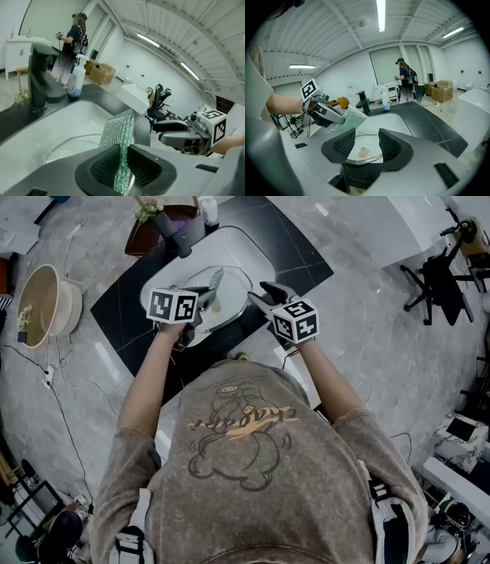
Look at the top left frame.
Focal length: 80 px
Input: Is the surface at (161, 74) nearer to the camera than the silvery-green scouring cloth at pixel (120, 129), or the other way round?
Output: The silvery-green scouring cloth at pixel (120, 129)
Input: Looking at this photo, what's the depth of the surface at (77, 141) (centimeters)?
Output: 28.0 cm
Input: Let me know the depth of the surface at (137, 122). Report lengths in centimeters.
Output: 41.5 cm
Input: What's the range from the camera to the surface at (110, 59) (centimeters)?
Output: 454.3 cm
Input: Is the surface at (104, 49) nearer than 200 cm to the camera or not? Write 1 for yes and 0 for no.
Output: 0
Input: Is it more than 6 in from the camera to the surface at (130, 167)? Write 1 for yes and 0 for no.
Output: 0
